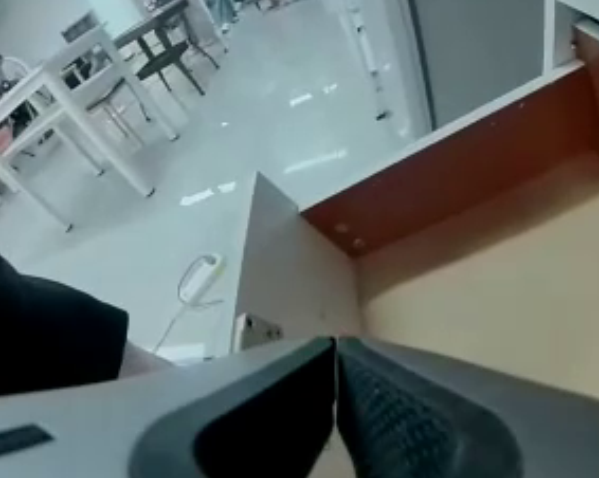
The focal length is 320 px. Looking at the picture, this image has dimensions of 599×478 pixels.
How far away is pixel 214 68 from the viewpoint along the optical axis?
253.0 cm

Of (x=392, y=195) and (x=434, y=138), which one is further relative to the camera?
(x=392, y=195)

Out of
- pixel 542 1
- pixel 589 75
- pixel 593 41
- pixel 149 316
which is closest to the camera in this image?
pixel 593 41

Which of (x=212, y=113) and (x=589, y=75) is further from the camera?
(x=212, y=113)

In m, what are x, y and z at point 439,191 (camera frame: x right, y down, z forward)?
(0.125, -0.041, 0.265)

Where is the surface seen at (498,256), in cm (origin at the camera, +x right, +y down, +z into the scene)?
(17.0, 2.0, 24.5)

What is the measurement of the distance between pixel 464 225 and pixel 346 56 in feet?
5.936

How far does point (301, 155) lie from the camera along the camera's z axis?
51.54 inches

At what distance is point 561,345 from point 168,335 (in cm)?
105.7

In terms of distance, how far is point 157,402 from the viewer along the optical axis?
2.59 inches

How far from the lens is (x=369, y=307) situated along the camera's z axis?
30.9 centimetres

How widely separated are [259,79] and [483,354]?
7.118 feet

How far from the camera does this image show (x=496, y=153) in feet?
0.746

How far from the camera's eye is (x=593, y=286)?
0.601ft

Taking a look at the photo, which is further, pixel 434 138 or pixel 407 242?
pixel 407 242

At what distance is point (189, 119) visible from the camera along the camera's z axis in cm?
201.6

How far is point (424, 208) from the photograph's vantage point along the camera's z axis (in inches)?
11.14

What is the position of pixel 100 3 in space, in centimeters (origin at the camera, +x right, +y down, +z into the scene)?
(-297.9, -319.5, 347.4)

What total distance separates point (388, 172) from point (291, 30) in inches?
110.81

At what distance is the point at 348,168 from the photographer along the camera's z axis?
1146 millimetres

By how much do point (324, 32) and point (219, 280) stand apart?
2.047 m

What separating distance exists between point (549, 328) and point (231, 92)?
224.2cm

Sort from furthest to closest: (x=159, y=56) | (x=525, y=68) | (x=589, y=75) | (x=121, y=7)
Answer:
1. (x=121, y=7)
2. (x=159, y=56)
3. (x=525, y=68)
4. (x=589, y=75)
